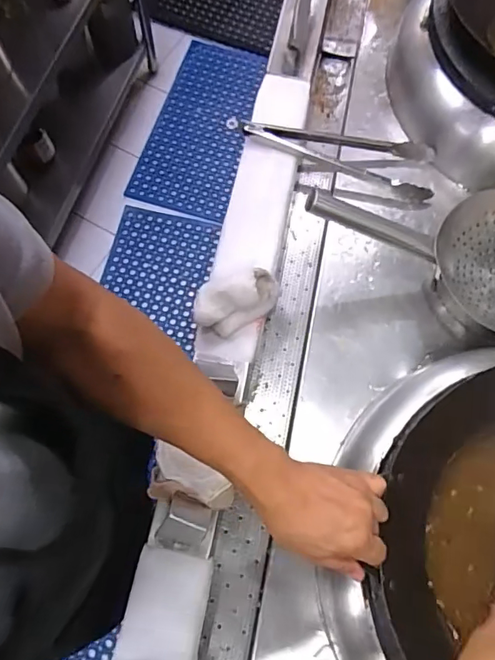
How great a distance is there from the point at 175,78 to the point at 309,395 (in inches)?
67.08

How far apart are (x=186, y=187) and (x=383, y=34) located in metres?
0.92

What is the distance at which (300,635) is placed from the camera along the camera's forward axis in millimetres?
667

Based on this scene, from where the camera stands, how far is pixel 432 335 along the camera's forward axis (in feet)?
2.48

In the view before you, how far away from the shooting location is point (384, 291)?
776 mm

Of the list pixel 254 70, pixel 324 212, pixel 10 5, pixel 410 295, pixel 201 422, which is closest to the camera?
pixel 201 422

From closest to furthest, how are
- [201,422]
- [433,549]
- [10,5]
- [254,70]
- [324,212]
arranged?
[201,422] → [433,549] → [324,212] → [10,5] → [254,70]

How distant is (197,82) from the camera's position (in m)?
1.97

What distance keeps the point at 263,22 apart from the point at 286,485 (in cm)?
211.6

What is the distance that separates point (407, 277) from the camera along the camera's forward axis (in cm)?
78.2

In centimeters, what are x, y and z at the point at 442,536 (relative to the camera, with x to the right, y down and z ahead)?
(22.9, 24.2, 57.1)

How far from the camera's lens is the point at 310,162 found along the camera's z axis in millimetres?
840

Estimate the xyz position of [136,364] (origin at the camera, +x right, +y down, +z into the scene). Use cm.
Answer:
(-9.1, 2.8, 40.0)

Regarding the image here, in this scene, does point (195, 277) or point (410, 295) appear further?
point (195, 277)

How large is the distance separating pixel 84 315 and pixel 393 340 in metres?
0.52

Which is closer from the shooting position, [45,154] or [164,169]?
[45,154]

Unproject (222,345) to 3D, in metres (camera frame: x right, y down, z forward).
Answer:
(-0.036, 0.022, 0.699)

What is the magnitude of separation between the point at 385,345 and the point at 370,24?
0.68 meters

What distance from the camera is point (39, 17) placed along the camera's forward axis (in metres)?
1.36

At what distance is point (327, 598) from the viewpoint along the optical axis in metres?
0.69

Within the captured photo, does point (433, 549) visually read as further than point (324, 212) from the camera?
No

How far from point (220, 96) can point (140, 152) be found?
1.377 ft

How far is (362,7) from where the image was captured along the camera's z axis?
3.244 ft
